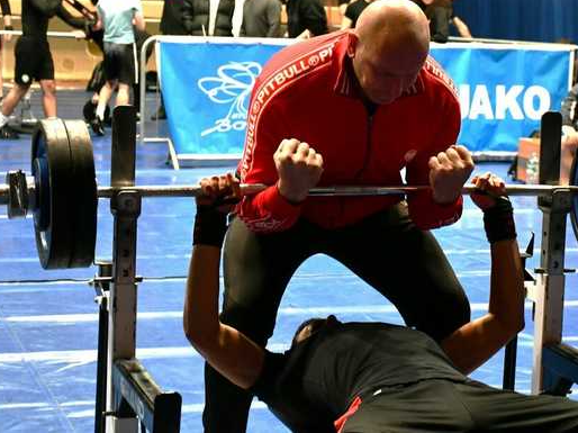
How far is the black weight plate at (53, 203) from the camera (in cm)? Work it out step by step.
Edge pixels: (53, 120), (53, 269)
Real size ≈ 36.5 cm
Size in pixels = 269 - 120 = 149 px
Focal length ≈ 1200 px
Depth = focal length × real size / size in pixels = 1200 × 36.5 / 149 = 294.0 cm
